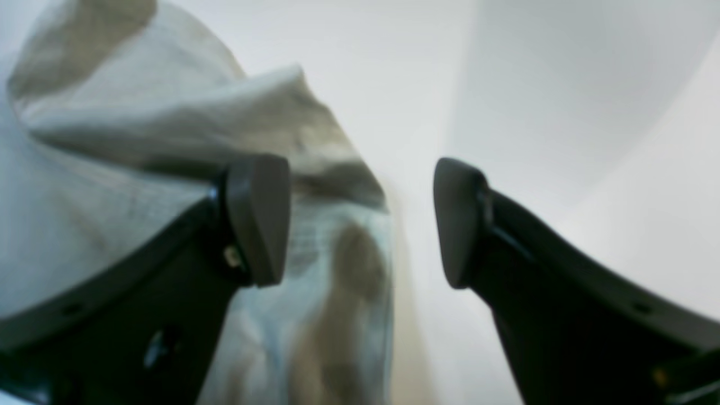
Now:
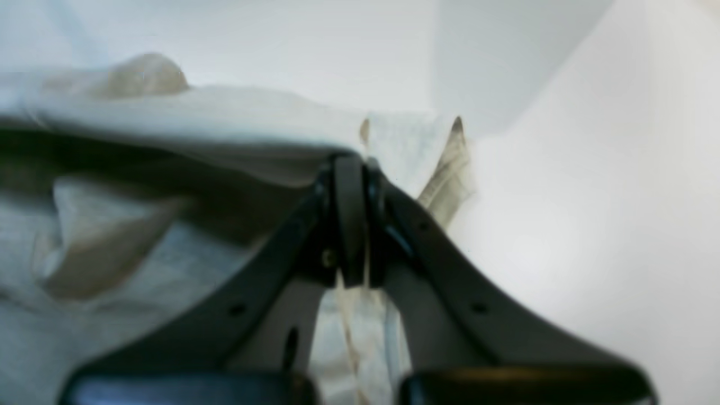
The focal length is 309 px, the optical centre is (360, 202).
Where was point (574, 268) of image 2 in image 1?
out of view
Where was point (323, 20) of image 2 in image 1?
[292, 44]
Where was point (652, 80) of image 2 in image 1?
out of view
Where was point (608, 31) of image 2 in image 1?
[710, 90]
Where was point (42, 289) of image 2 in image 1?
out of view
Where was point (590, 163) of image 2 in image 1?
hidden
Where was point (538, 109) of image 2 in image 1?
[585, 213]
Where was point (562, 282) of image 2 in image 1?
out of view
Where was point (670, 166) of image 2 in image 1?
out of view
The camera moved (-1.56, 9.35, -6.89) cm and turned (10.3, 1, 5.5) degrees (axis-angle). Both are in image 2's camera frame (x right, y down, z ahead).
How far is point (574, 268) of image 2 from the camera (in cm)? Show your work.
Match in image 1: out of view, so can't triangulate
Depth by eye: about 20.2 cm
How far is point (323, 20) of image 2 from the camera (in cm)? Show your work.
Match in image 1: (292, 44)
Lens distortion: small
With the camera's turn undone = (292, 44) rotated by (-10.3, -1, -5.5) degrees = (280, 115)
Shift in y = 115 - 20 = 95 px
Pixels from centre = 115 - 202 = -87 px
Depth = (focal length * move down - pixels from centre * move ahead) / shift = (309 * 9.35 - (-87) * (-6.89)) / 95 = (2889.15 - 599.43) / 95 = 2289.72 / 95 = 24.1 cm
